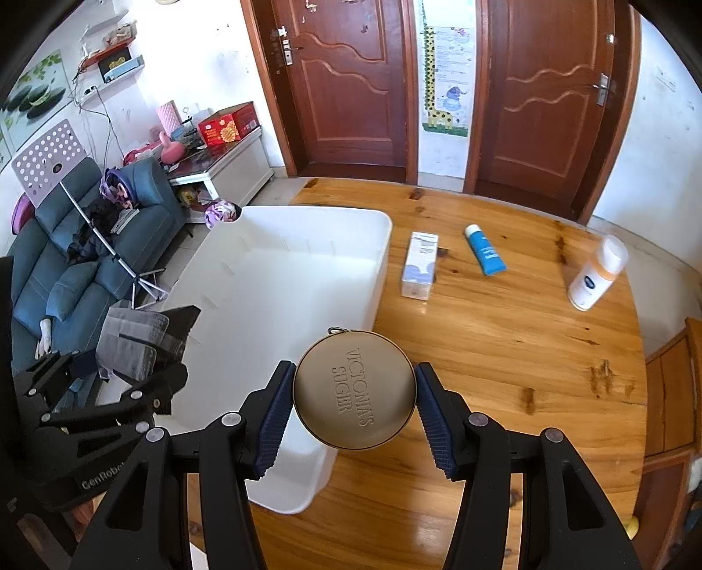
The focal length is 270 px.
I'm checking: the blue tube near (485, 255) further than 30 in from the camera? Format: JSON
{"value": false}

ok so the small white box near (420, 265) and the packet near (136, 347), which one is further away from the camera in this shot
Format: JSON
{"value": "small white box"}

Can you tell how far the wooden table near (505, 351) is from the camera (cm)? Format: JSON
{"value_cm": 27.6}

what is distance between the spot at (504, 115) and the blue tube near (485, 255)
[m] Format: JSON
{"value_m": 1.423}

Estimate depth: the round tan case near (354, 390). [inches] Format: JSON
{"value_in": 4.1}

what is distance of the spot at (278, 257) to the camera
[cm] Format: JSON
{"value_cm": 39.4}

